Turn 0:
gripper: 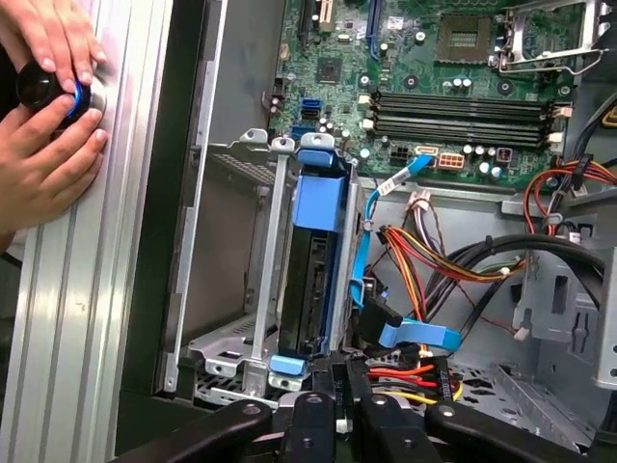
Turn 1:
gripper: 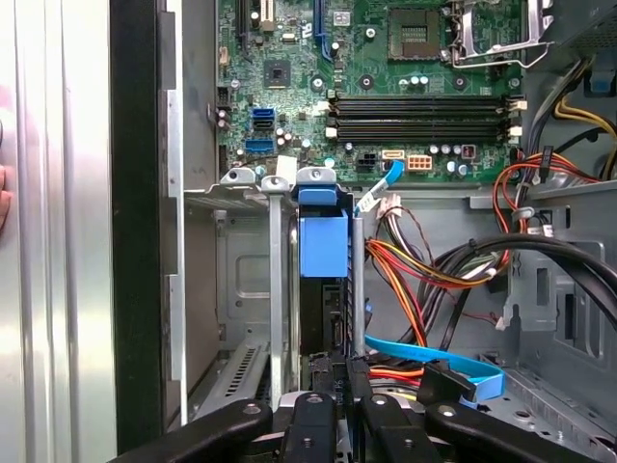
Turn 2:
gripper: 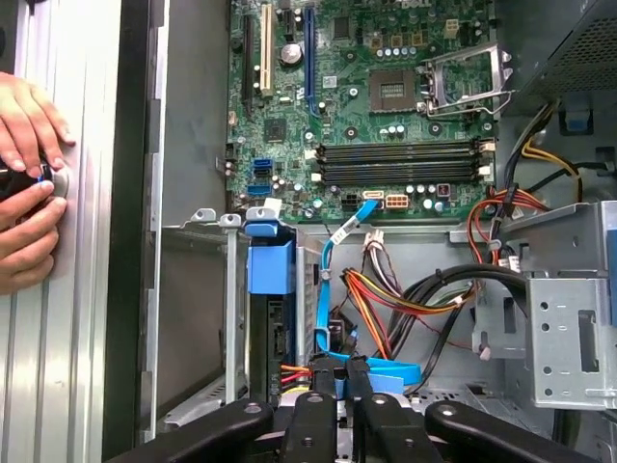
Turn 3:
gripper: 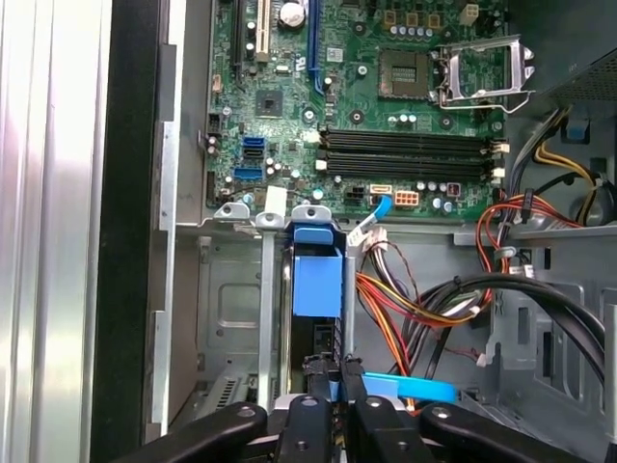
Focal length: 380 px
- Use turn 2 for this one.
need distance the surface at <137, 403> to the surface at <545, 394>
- 8.1 inches
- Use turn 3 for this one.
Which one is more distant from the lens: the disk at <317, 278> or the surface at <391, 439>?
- the disk at <317, 278>
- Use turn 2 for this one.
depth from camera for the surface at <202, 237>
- 11.7 inches
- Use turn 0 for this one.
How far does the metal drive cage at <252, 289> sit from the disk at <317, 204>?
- 7.4 inches
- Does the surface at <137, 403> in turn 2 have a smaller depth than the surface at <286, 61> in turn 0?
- yes
